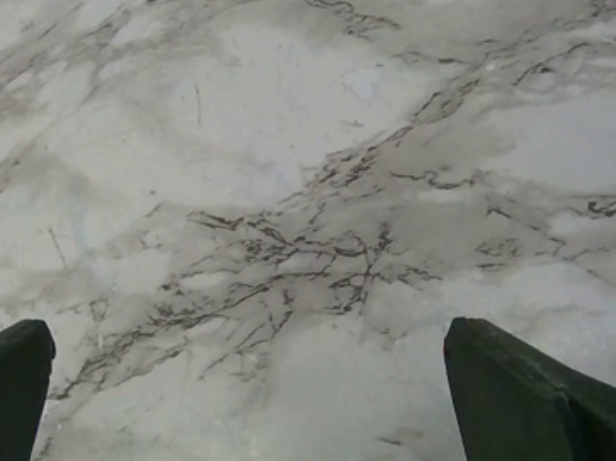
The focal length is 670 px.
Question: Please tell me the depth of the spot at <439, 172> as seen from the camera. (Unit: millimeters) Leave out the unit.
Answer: 248

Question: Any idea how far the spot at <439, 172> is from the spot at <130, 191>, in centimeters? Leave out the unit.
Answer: 12.4

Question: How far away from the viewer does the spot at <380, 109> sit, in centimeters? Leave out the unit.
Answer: 26.1

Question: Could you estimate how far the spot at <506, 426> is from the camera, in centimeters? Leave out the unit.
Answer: 11.4

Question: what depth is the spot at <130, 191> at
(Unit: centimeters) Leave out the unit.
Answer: 27.3

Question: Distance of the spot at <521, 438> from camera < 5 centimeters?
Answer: nope

